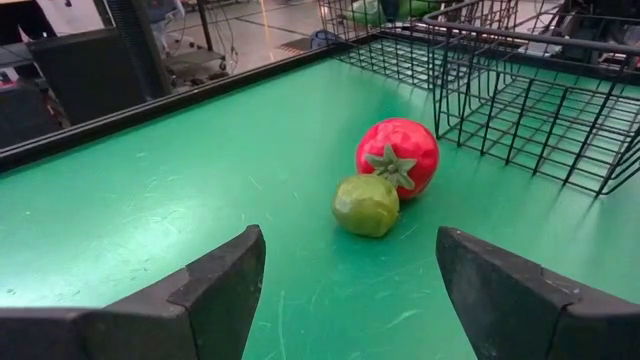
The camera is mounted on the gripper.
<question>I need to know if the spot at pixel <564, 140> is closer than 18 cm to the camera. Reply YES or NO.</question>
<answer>NO</answer>
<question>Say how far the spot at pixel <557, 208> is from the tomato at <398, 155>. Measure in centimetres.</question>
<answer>Around 14.5 cm.</answer>
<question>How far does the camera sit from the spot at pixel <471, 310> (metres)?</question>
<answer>Its depth is about 0.085 m.</answer>
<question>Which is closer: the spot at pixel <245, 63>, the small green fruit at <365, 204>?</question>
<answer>Going with the small green fruit at <365, 204>.</answer>
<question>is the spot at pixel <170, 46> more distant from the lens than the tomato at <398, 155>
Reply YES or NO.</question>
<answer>YES</answer>
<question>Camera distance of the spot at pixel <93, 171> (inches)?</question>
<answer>Maybe 13.8 in.</answer>
